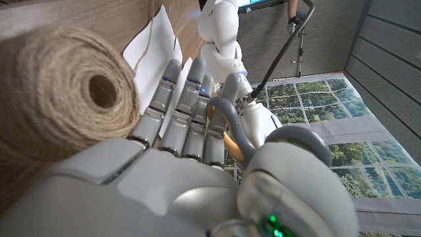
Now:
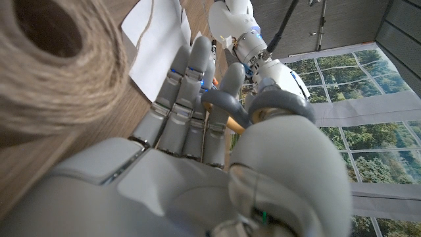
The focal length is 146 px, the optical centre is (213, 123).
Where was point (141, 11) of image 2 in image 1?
[139, 41]
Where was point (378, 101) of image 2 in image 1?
[347, 123]
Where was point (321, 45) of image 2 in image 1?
[300, 71]
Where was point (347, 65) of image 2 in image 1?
[321, 91]
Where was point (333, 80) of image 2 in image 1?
[310, 103]
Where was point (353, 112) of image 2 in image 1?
[327, 132]
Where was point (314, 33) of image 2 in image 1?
[294, 61]
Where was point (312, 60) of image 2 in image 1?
[292, 85]
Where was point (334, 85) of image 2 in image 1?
[311, 107]
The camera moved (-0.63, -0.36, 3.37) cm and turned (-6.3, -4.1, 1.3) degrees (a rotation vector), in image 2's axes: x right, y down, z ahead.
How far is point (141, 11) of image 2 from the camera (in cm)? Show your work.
Same point in image 1: (139, 41)
Lens distortion: small, but non-square pixels can throw off triangulation
Estimated depth ≈ 23.5 cm
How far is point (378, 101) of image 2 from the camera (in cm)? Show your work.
Same point in image 1: (347, 123)
Lens distortion: small
Corrected for the turn = (347, 123) rotated by (6.3, 4.1, -1.3) degrees = (369, 103)
Disparity in x = 369 - 378 = -9 px, too small to triangulate
Estimated depth ≈ 66.1 cm
